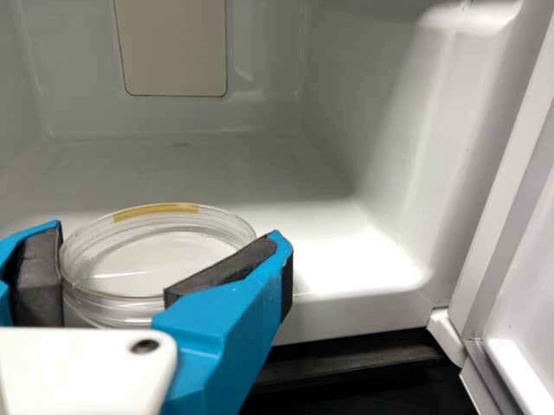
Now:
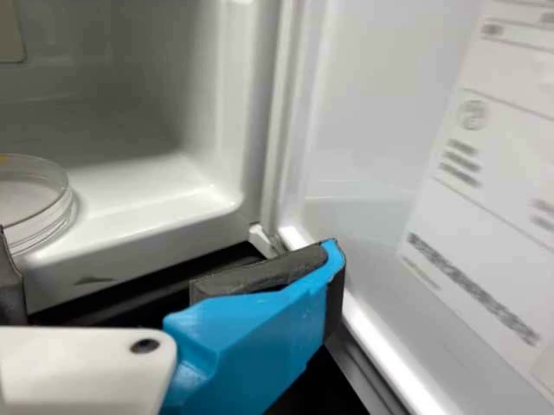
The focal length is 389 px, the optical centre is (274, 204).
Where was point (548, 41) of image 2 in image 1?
out of view
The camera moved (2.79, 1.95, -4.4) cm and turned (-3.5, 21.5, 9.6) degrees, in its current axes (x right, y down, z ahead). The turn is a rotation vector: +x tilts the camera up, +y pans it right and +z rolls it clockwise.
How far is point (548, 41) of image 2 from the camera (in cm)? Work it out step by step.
In image 1: out of view, so can't triangulate
Estimated depth: about 9.3 cm
